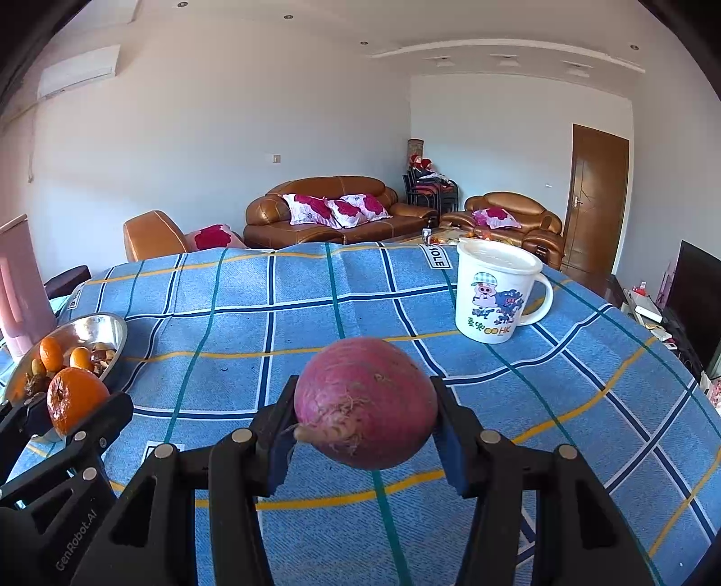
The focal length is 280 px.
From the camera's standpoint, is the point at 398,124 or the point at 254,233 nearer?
the point at 254,233

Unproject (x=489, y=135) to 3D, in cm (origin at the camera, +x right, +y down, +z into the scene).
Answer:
(182.3, -254.2, 312.0)

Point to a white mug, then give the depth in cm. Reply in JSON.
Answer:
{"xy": [494, 293], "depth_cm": 25.7}

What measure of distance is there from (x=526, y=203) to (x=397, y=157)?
2055 millimetres

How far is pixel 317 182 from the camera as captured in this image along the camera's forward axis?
2712 millimetres

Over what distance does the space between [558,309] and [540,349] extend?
0.203ft

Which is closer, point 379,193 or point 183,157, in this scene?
point 183,157

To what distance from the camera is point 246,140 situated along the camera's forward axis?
2.145 m

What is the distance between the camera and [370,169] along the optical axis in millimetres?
3483

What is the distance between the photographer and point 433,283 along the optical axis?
36.4cm

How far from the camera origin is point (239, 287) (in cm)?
33.7

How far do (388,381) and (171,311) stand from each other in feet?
1.163

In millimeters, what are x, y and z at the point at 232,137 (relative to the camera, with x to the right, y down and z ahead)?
(-1242, -1637, 2027)

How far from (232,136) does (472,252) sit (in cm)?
271.0

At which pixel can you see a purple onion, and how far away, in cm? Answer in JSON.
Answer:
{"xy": [366, 402], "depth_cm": 7.8}

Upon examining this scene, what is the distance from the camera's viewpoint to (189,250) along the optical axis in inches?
43.36

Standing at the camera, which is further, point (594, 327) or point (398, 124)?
point (398, 124)

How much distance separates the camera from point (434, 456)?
0.163 metres

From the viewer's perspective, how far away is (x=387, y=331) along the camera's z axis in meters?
0.306
